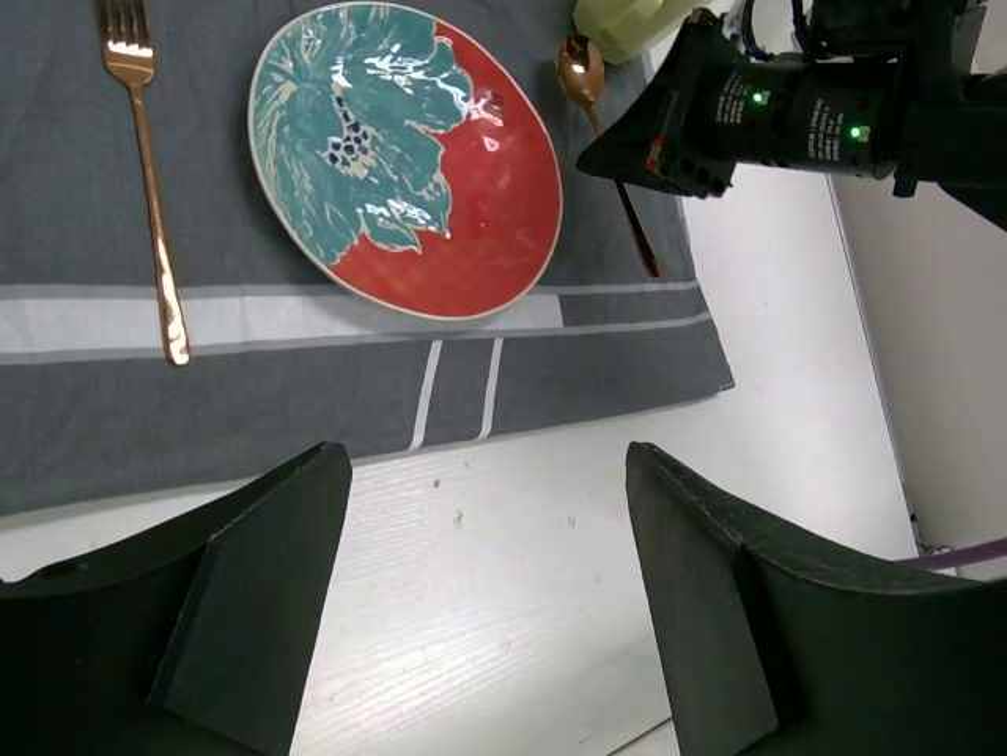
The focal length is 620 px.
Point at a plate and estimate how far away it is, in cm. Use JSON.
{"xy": [403, 156], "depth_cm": 40.3}
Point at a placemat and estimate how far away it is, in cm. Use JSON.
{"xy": [302, 363], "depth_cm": 34.9}
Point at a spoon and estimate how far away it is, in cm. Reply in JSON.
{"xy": [578, 59], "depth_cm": 47.2}
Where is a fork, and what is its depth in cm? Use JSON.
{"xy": [128, 51], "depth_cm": 32.2}
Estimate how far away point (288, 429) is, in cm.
33.5
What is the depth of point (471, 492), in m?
0.40
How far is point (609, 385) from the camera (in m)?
0.47
